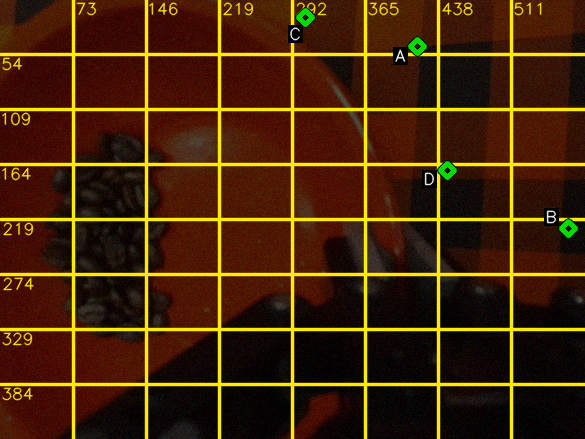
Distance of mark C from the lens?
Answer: 0.381 m.
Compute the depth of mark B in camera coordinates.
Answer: 0.327 m.
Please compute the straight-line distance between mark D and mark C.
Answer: 0.135 m.
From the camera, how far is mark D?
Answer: 0.349 m.
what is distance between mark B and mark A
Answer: 0.135 m.
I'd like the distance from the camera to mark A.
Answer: 0.357 m.
